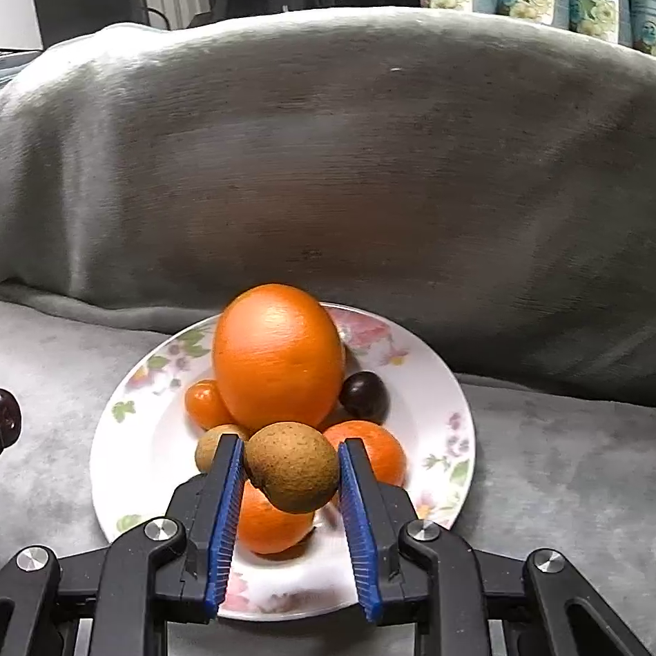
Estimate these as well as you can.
From the camera's view, relative to the brown fruit located at (288, 458), the flowered plate located at (143, 449) is on the left.
the depth move for the brown fruit located at (288, 458) to reach the flowered plate located at (143, 449), relative to the camera, is farther
